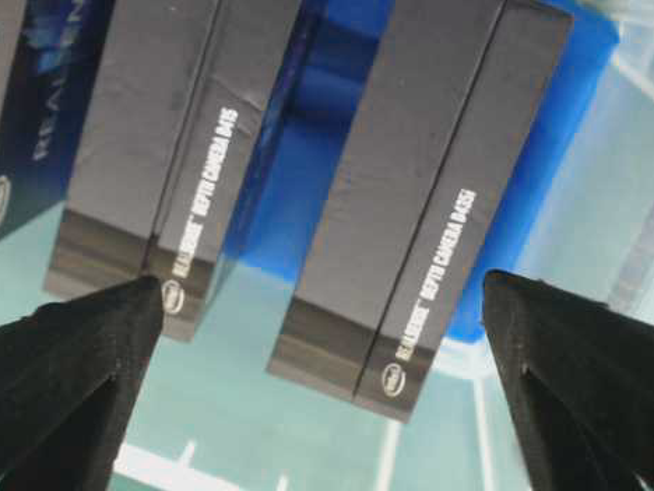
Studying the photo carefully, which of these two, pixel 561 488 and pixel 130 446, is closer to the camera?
pixel 561 488

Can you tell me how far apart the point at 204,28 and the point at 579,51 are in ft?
0.495

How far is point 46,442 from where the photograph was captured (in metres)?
0.126

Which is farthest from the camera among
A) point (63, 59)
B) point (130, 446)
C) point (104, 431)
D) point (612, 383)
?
point (63, 59)

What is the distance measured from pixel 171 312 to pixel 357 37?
0.139 metres

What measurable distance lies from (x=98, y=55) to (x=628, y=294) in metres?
0.236

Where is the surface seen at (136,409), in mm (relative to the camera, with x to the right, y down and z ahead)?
(-63, 54, 297)

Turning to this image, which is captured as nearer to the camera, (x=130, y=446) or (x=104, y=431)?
(x=104, y=431)

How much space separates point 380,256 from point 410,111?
4.8 centimetres

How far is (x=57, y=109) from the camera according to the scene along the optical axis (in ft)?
1.172

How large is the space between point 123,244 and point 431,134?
11.0 centimetres

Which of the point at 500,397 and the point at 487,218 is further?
the point at 500,397

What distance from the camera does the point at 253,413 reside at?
0.316 metres

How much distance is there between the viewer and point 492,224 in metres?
0.382

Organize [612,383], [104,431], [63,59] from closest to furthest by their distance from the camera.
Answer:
1. [612,383]
2. [104,431]
3. [63,59]

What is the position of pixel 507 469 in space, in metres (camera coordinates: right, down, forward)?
(0.062, 0.077, 0.311)

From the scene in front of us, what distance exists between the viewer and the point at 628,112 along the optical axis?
0.315 m

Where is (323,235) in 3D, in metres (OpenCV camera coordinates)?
(-0.001, -0.003, 0.301)

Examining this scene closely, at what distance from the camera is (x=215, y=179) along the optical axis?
0.304 meters

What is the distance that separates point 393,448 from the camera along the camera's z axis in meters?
0.322

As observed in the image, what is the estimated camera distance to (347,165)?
29.5cm

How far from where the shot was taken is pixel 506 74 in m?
0.283

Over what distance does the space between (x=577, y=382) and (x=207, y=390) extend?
8.52 inches
